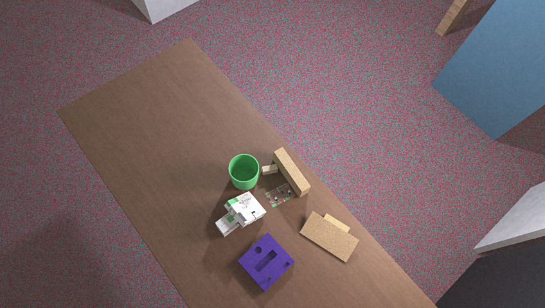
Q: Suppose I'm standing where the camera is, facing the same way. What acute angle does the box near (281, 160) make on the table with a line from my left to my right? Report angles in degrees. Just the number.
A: 57
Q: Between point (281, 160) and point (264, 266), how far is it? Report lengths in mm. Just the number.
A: 336
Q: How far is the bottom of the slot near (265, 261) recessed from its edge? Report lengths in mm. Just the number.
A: 14
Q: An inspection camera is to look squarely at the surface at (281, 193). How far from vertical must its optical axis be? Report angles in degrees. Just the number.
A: 0
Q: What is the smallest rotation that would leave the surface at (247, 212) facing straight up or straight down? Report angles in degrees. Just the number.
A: 37
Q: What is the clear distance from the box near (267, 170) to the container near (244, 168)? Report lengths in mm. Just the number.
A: 17
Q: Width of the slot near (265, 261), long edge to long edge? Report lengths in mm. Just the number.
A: 22
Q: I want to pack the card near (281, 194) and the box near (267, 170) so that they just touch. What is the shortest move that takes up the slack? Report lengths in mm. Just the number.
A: 47
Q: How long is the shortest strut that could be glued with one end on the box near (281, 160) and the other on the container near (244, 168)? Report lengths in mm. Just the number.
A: 71
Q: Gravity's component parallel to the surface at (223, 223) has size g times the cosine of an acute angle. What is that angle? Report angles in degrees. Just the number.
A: 90
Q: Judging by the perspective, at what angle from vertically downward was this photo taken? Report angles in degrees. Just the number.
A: 24
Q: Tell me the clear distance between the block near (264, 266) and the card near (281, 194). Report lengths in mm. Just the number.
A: 87
